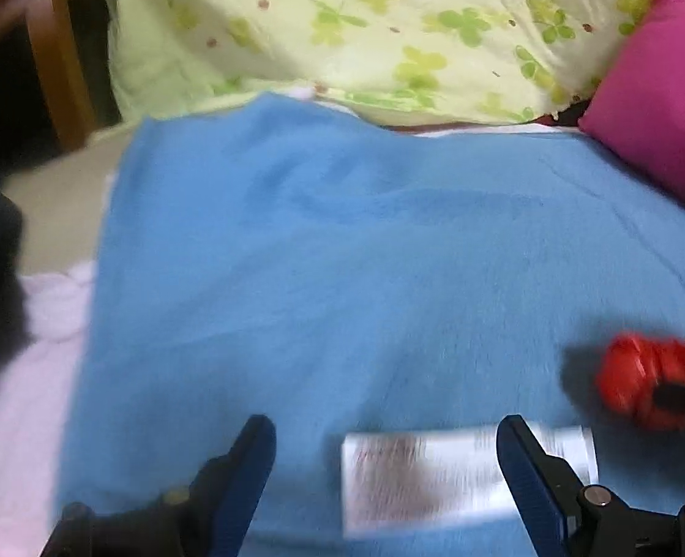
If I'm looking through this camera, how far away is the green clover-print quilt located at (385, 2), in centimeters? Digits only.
56.8
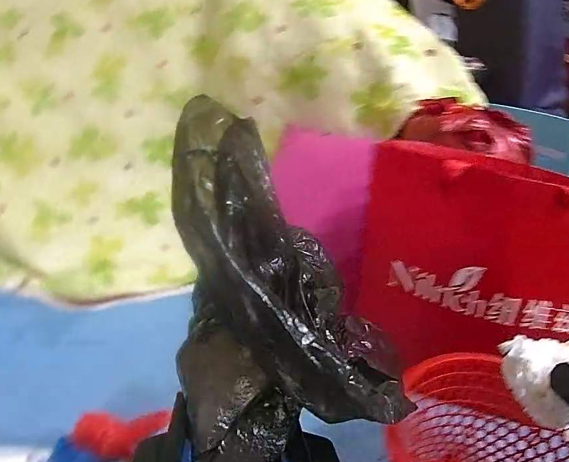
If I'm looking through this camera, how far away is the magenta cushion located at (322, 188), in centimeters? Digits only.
66.0
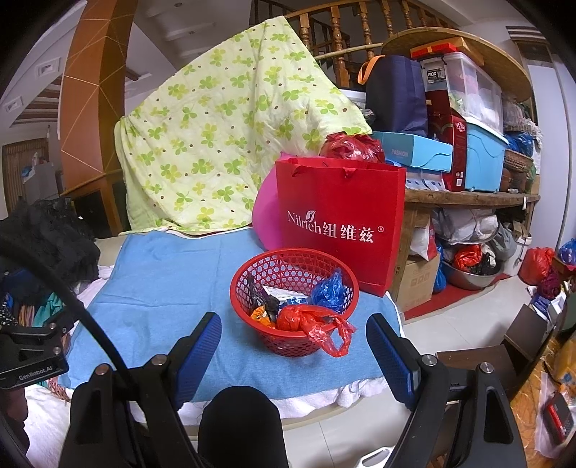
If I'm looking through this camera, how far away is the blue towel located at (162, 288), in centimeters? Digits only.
64.0
